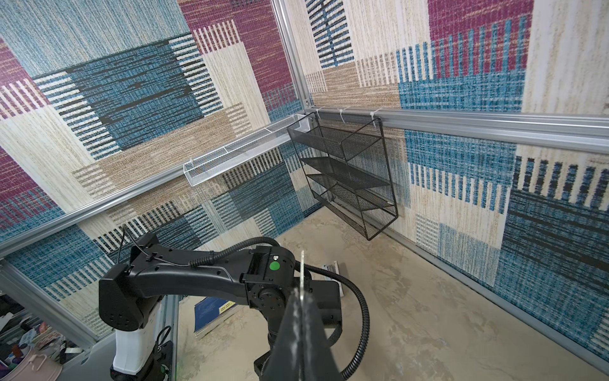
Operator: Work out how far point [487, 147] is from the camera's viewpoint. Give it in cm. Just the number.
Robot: 38.4
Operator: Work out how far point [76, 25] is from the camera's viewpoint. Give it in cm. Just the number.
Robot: 53.0
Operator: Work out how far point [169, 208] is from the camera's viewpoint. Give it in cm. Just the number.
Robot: 74.6
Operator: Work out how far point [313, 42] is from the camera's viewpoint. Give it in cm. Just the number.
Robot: 65.5
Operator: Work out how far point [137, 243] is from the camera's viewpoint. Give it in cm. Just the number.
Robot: 34.9
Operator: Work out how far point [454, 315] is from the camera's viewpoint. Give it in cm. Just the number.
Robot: 47.0
